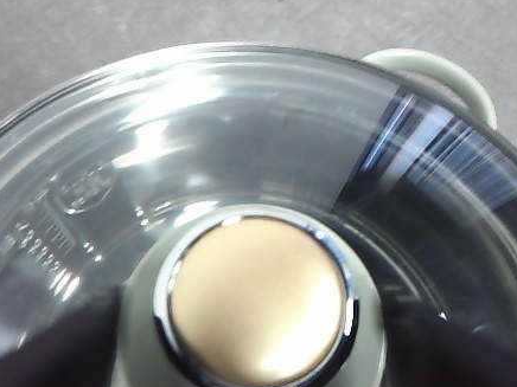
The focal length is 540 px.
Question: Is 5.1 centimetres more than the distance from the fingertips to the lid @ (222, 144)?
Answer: no

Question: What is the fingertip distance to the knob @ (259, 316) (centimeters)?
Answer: approx. 1.2 centimetres

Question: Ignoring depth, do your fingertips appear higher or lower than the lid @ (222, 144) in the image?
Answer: lower

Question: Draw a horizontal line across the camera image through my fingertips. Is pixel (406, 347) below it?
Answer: yes

